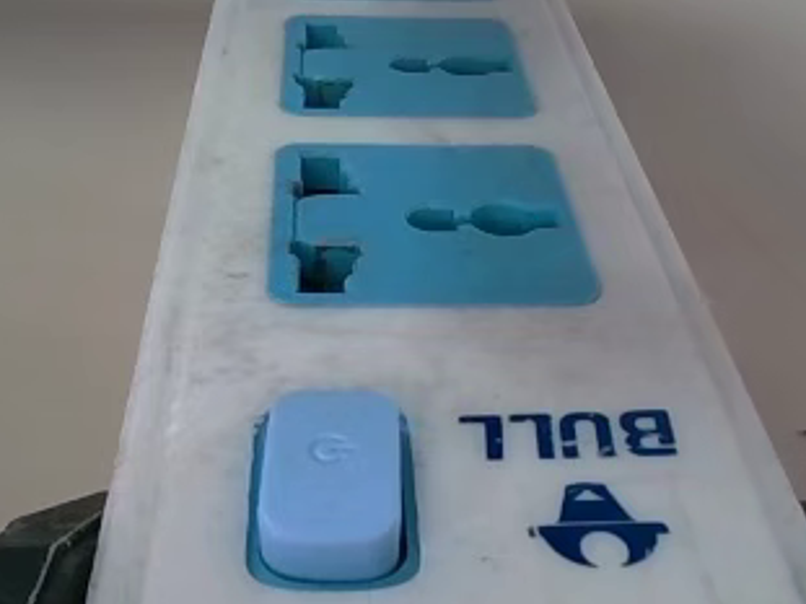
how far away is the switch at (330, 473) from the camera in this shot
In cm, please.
Roughly 7.5 cm.
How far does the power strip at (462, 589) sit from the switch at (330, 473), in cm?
I get 1.3 cm.
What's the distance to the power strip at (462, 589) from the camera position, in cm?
It's 7.2 cm away.
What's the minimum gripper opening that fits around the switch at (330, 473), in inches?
Around 0.4 in, I'd say.
